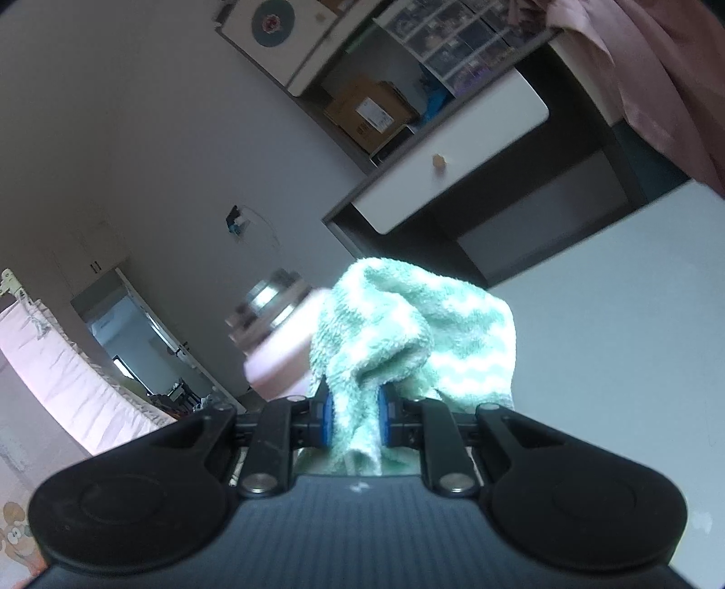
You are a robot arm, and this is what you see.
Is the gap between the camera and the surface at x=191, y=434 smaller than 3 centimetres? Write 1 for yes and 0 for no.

0

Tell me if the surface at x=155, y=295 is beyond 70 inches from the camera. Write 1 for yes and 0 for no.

1

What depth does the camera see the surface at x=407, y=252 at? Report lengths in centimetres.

118.5

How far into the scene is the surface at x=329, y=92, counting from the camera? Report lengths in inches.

50.8

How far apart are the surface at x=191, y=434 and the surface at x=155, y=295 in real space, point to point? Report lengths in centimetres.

400.6

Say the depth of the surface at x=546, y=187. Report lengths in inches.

43.3

